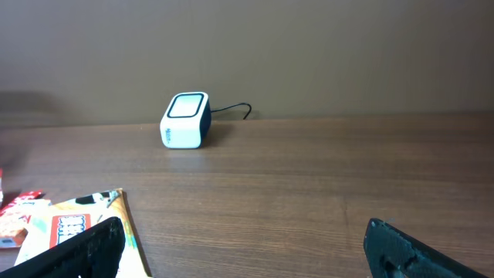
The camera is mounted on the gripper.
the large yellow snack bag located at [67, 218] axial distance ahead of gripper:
17.3 cm
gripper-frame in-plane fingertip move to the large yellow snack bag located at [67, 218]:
22.8 cm left, then 15.5 cm down
